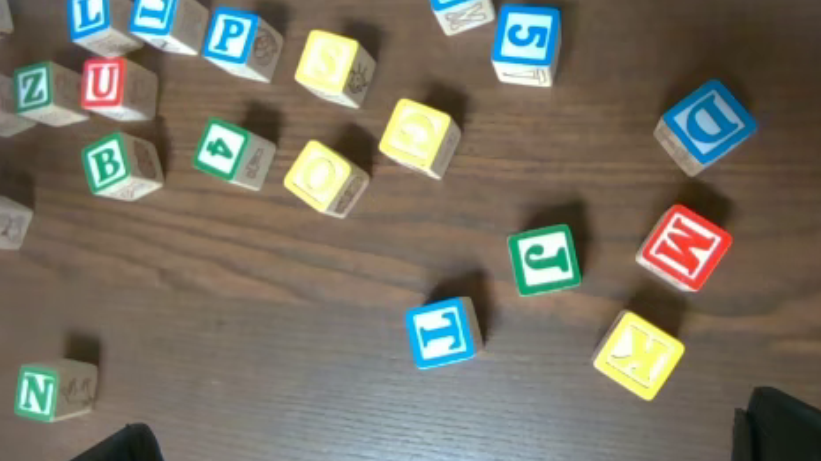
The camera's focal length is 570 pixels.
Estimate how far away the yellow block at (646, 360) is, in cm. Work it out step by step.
Physical size ≈ 3.1 cm
Opposite edges: (608, 337), (669, 375)
Apparent size = √((669 − 608)² + (375 − 337)²) = 72 px
Distance = focal length × physical size ÷ apparent size = 570 × 3.1 ÷ 72 = 24.5 cm
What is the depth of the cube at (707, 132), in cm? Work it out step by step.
Physical size ≈ 3.1 cm
Opposite edges: (683, 101), (724, 154)
Apparent size = √((724 − 683)² + (154 − 101)²) = 67 px
Distance = focal length × physical size ÷ apparent size = 570 × 3.1 ÷ 67 = 26.4 cm
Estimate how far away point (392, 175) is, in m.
0.327
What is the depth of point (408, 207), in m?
0.324
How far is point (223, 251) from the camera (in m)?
0.350
